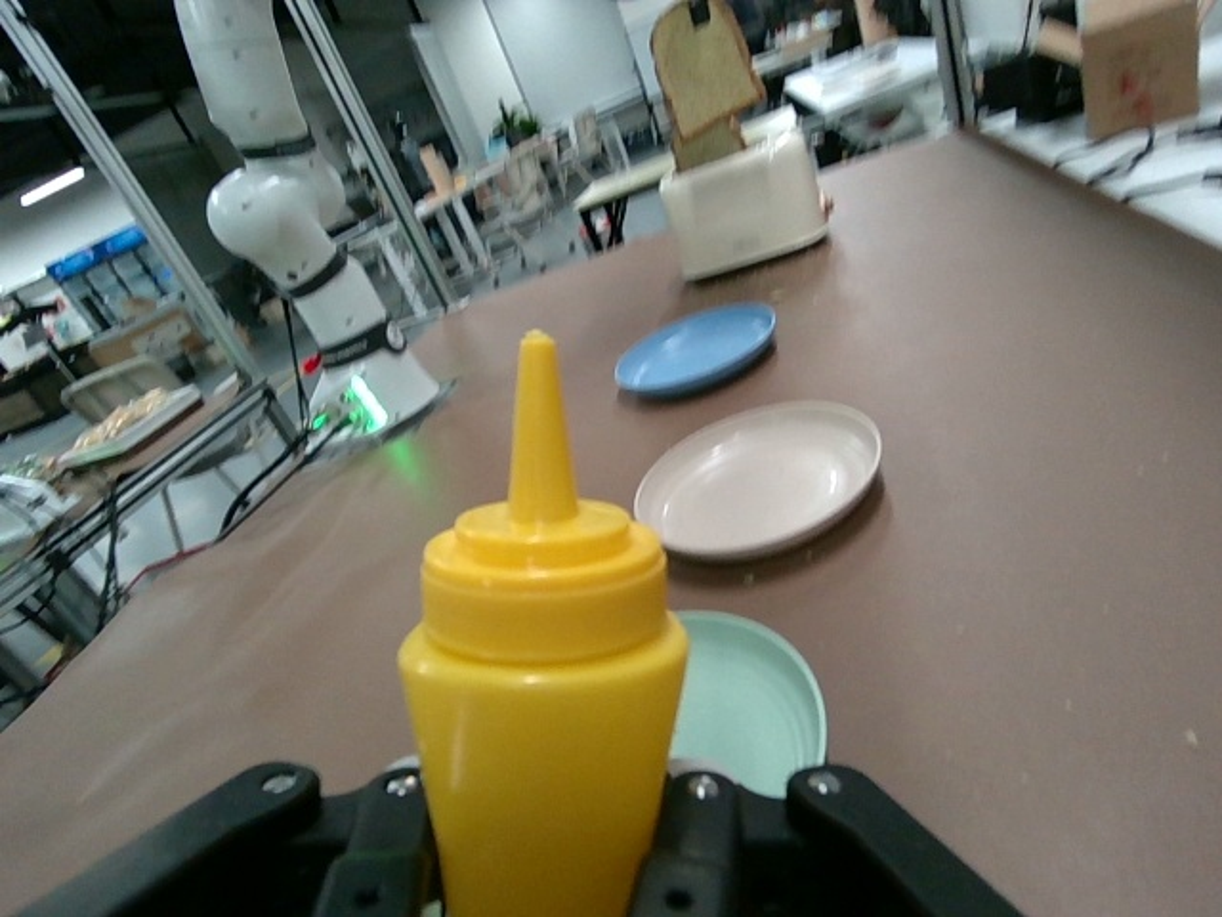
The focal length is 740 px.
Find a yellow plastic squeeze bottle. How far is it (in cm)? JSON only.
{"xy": [545, 658], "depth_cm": 9.1}
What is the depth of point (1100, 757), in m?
0.319
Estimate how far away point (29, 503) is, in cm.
148.3
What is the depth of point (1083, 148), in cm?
105.2
